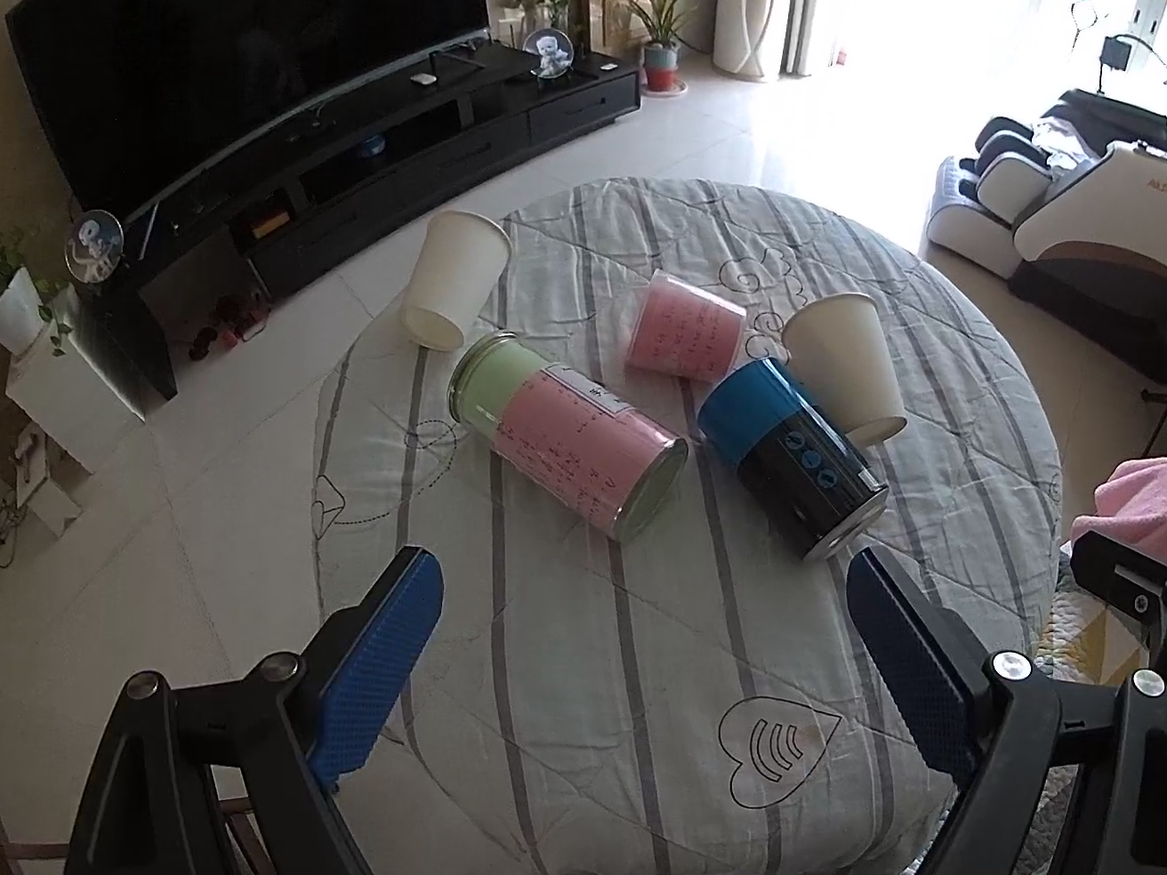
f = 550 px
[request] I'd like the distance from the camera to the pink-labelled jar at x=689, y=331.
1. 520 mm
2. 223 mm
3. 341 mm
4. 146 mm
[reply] 3. 341 mm
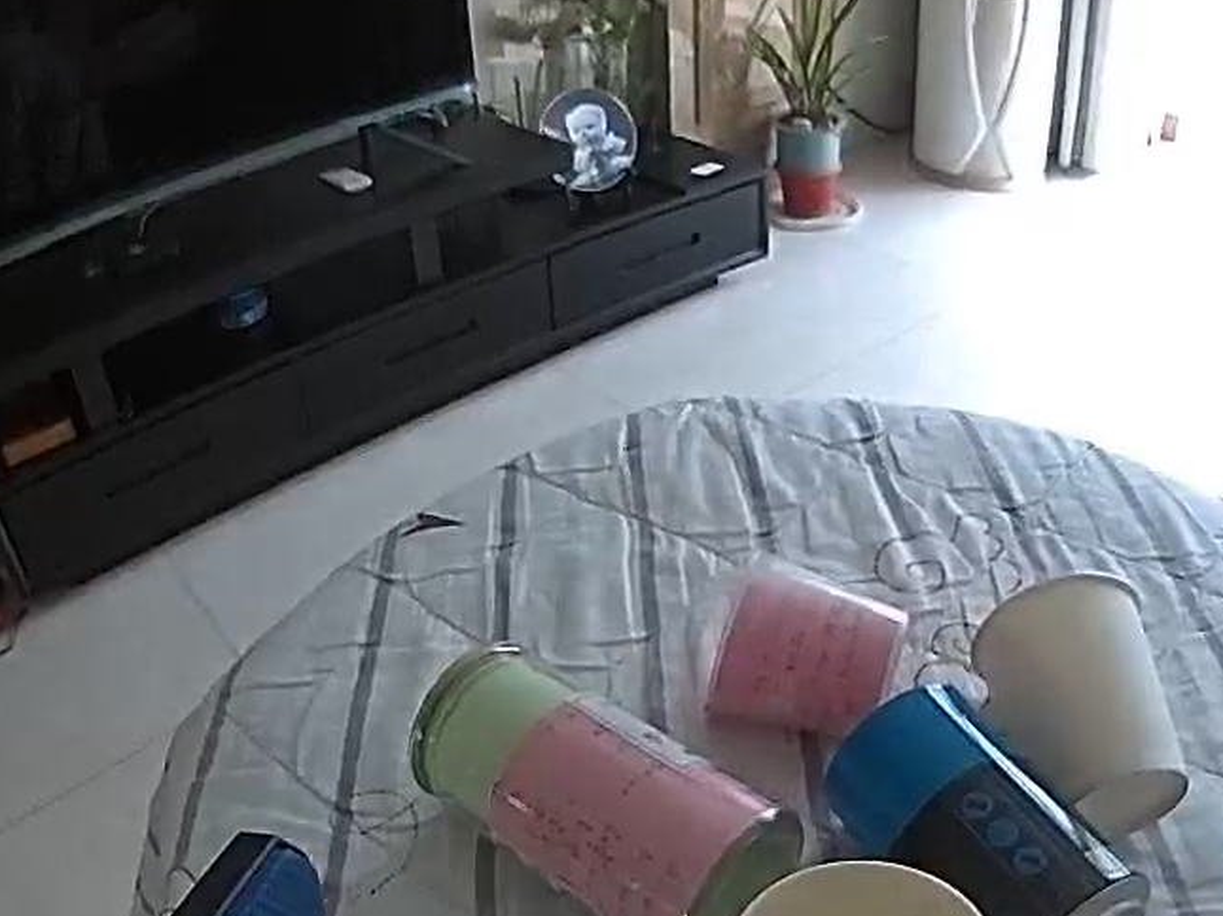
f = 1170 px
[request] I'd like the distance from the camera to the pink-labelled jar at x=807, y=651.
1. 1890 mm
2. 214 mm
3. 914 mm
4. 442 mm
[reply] 4. 442 mm
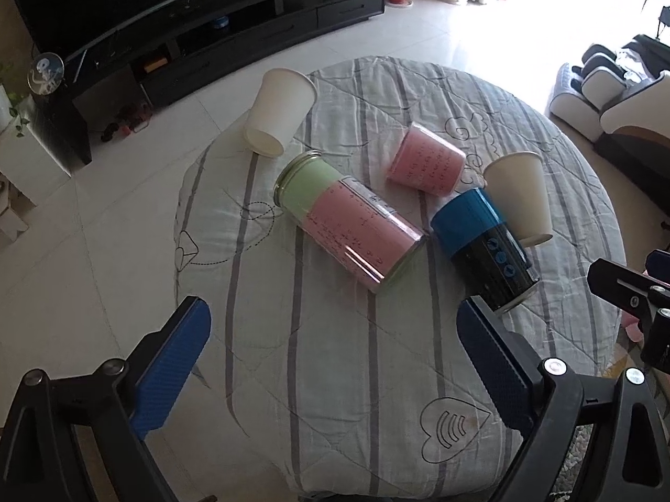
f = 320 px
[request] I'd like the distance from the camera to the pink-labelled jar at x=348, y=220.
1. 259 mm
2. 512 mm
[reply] 1. 259 mm
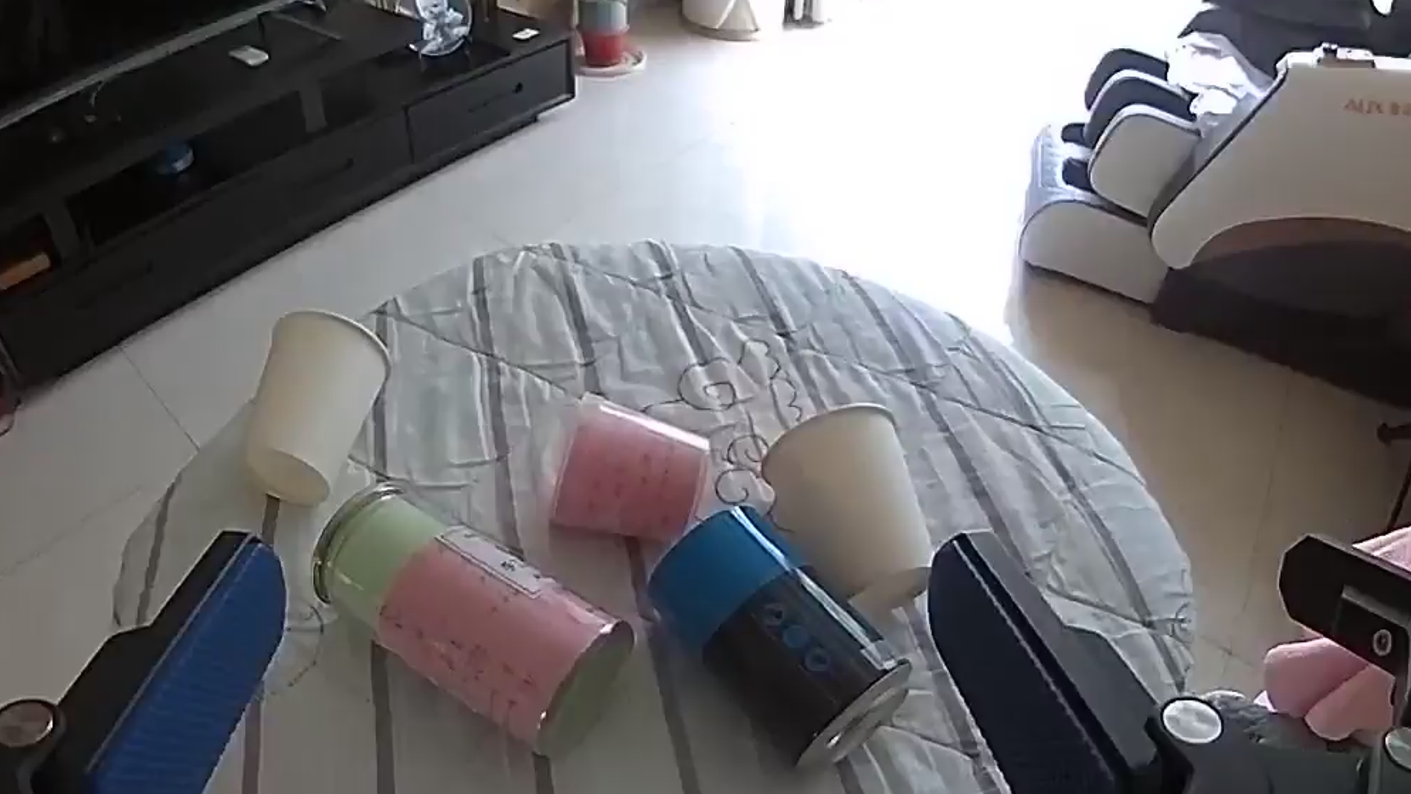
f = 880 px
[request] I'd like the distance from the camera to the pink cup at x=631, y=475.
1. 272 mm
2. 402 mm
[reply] 2. 402 mm
